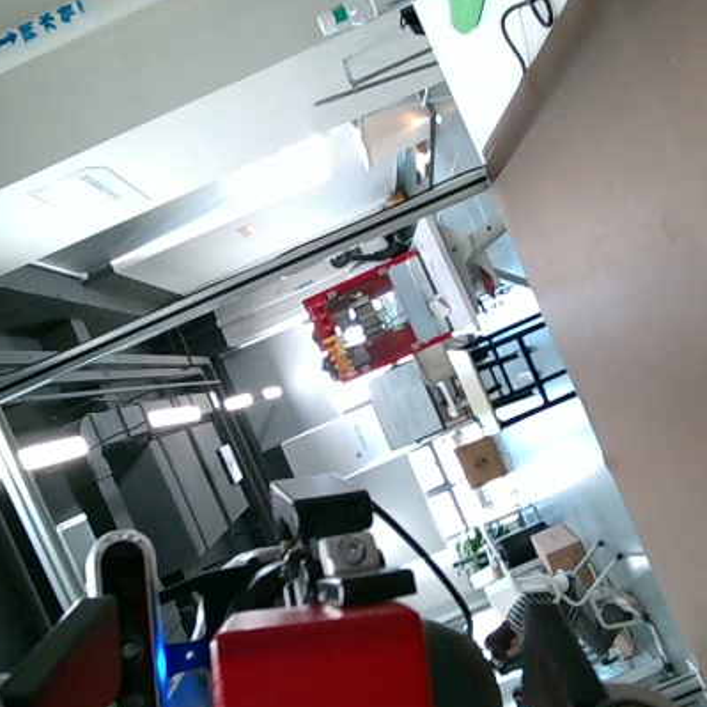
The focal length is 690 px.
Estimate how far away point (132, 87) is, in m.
2.67
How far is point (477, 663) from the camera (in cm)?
32.4
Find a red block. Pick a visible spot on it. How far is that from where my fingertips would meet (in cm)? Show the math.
Where the fingertips would meet: at (328, 617), depth ≈ 16.4 cm
Red block: at (323, 688), depth ≈ 20.2 cm
Ahead = object depth − fingertip depth = 20.2 − 16.4 = 3.8 cm
Right of the fingertips ≈ -0.4 cm
Down from the fingertips ≈ 3.5 cm
Distance = √(ahead² + right² + down²) = √(3.8² + (-0.4)² + 3.5²) = 5.2 cm
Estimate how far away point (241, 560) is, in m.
0.39
